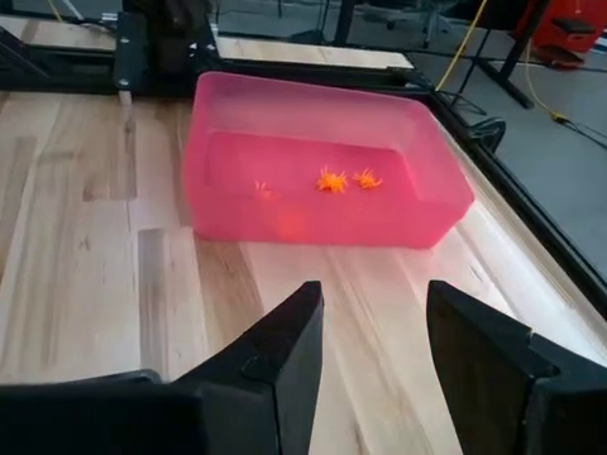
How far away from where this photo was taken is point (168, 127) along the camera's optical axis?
47.1 cm

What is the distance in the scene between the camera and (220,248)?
361 mm

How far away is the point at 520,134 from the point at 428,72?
77.9 centimetres

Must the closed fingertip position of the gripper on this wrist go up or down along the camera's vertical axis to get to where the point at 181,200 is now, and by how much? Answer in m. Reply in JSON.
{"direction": "up", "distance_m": 0.044}

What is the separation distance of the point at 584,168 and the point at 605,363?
249.9 centimetres

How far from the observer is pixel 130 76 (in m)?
0.480

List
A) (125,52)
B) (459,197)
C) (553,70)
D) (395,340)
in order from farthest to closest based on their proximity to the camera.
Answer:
1. (553,70)
2. (125,52)
3. (459,197)
4. (395,340)

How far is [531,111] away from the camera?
2.740 meters

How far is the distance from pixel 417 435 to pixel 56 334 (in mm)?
253

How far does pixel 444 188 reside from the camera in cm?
40.7

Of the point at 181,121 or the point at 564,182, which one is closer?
the point at 181,121

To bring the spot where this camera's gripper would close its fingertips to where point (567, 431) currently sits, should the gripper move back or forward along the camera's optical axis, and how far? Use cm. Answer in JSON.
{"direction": "back", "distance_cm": 6.0}

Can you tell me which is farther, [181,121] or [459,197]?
[181,121]

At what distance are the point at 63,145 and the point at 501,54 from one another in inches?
144.92

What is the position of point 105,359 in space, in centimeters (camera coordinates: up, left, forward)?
(-8.7, 12.8, 28.0)

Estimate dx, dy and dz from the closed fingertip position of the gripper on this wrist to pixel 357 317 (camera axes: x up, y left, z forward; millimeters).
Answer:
(-55, -24, 225)

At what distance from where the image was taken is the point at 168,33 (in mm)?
473

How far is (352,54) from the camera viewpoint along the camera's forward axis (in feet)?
2.238

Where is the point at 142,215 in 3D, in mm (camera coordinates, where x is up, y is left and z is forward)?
(11, 140, 373)

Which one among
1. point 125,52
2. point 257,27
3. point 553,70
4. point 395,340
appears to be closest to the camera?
point 395,340

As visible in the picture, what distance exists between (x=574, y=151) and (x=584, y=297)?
2582mm

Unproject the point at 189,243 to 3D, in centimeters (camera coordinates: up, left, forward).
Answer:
(-1.3, 9.6, 36.0)

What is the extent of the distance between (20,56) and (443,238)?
0.475 meters

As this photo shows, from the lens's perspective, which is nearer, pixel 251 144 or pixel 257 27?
pixel 251 144

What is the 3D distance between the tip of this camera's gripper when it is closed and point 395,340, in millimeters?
233

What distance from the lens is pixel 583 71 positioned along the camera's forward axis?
11.710ft

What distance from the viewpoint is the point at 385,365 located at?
0.306 m
